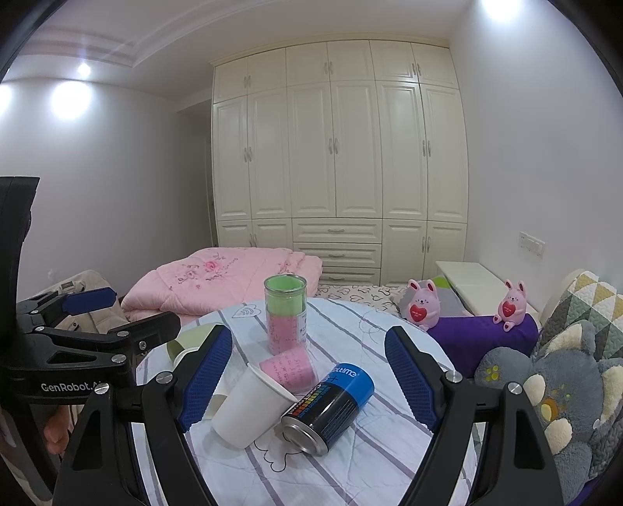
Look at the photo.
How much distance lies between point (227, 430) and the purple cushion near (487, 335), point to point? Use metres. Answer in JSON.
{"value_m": 0.77}
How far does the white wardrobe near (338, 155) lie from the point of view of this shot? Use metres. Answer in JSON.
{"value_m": 1.88}
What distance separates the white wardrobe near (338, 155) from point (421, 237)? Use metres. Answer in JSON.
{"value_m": 1.01}
